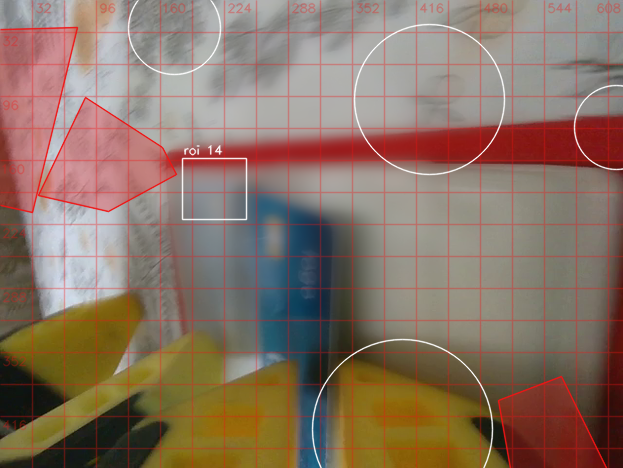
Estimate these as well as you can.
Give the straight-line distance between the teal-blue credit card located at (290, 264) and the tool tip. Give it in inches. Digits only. 1.2
